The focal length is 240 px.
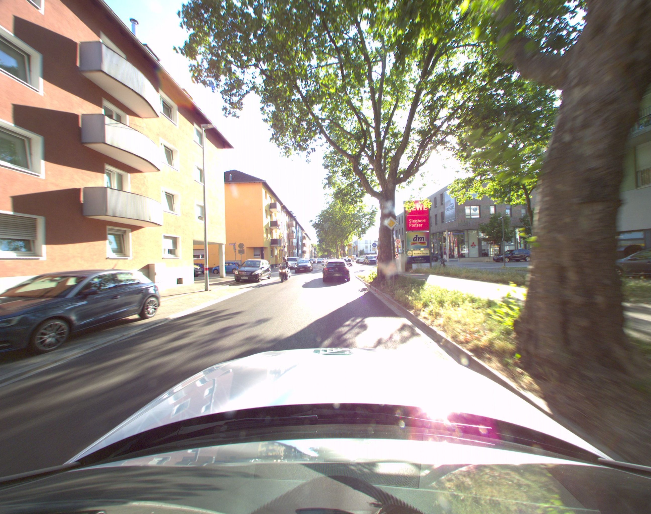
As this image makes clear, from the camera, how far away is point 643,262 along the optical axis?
11.3 metres

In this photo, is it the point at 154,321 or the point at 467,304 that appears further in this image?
the point at 154,321

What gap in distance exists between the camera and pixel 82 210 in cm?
924

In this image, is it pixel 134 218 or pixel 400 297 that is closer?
pixel 400 297

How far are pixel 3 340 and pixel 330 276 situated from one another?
12.0m

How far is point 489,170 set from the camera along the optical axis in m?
3.19

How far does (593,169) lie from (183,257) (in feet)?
58.1

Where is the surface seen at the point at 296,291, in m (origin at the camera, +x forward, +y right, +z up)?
(11.45, -1.57, -1.66)

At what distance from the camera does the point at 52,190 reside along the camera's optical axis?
8.26 metres

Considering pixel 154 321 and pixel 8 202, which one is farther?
pixel 8 202

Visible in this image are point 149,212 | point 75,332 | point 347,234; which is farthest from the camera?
point 347,234

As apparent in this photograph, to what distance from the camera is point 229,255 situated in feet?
113

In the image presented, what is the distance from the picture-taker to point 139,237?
1198 centimetres

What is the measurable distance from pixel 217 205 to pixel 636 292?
901 inches

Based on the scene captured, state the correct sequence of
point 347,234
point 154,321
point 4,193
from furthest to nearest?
point 347,234
point 4,193
point 154,321

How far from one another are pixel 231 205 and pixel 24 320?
3239 cm

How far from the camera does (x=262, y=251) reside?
113 ft

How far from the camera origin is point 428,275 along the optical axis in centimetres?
1515

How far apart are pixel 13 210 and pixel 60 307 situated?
549cm

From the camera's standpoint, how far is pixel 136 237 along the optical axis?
1177 cm

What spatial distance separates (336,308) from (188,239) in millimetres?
13116

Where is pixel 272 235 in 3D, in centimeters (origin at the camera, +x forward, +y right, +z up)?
(4061, -958, 336)

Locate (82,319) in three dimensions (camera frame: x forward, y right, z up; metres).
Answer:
(5.13, -5.21, -1.32)
